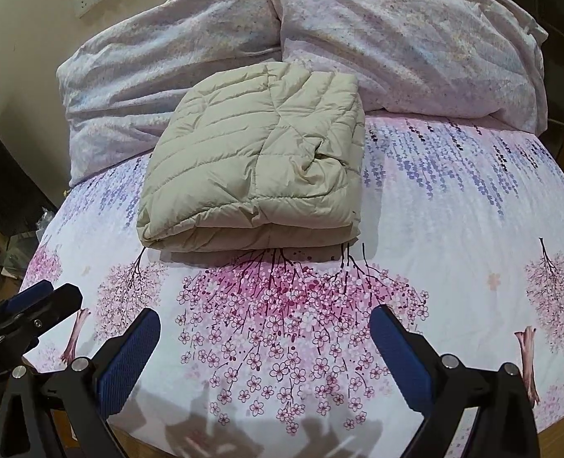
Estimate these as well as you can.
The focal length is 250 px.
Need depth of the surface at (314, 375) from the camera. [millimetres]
180 mm.
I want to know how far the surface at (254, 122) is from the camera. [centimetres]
26.8 cm.
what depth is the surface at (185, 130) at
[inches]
12.4 in.
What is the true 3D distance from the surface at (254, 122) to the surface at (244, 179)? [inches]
3.5 in.
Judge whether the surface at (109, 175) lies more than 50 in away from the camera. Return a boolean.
False
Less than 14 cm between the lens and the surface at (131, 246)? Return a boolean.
False
